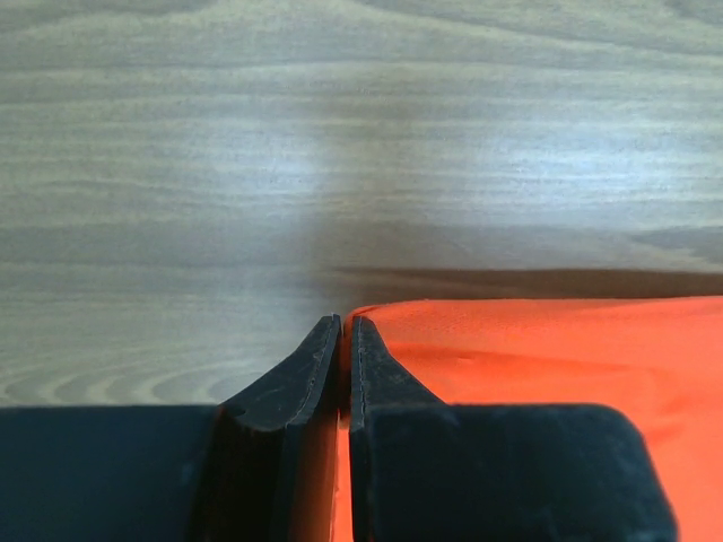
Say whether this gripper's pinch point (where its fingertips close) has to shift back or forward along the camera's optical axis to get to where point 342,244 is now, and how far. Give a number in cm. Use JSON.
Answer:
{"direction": "forward", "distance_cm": 4.1}

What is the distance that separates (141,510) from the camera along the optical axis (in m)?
0.029

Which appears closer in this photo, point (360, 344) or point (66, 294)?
point (360, 344)

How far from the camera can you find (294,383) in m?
0.088

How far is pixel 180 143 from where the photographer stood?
0.177 meters

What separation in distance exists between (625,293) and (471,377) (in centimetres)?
8.2

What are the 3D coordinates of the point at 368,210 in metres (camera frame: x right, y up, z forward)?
(0.002, 0.028, 0.187)

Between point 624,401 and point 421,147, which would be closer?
point 421,147

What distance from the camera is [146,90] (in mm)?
171

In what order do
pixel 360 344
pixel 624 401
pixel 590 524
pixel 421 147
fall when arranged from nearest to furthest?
pixel 590 524 → pixel 360 344 → pixel 421 147 → pixel 624 401

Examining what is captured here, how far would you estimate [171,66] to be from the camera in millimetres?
169

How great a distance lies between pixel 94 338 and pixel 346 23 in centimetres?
17.2

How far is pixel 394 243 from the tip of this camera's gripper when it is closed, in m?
0.055

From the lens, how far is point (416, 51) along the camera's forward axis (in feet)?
0.562

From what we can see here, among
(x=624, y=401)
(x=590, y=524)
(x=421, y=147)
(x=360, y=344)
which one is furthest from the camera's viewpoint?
(x=624, y=401)

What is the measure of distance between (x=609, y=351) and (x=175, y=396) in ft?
0.655

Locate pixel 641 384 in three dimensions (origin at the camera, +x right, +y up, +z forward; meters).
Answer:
(0.129, -0.050, 0.204)

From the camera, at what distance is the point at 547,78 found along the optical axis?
17.6 centimetres

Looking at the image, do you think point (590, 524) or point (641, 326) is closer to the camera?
point (590, 524)

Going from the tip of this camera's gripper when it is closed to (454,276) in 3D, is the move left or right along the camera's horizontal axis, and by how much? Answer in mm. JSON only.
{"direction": "right", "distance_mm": 46}

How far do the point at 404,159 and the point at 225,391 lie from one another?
13.3 centimetres

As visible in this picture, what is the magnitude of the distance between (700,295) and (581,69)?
0.387 ft

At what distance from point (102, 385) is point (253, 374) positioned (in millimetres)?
71

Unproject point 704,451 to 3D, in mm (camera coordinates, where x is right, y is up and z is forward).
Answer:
(172, -88, 221)

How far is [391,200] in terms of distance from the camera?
186mm

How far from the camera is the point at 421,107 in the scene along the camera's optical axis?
177 mm

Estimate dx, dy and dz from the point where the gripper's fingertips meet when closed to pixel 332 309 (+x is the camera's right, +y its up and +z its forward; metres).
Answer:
(-0.008, 0.002, 0.049)
